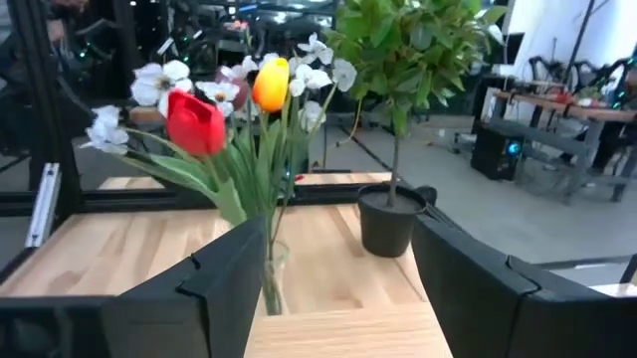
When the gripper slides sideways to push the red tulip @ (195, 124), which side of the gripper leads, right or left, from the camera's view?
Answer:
Left.
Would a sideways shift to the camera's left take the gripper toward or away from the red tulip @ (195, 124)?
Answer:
Toward.
